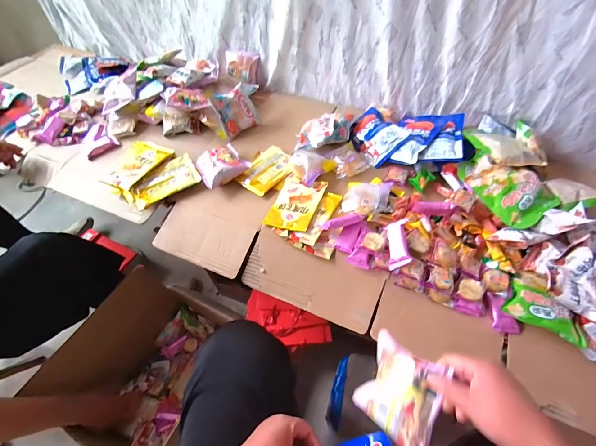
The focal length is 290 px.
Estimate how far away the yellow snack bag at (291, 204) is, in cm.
65.9
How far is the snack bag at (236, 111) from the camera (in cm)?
81.4
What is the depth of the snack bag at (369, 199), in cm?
65.3
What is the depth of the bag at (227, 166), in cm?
71.8
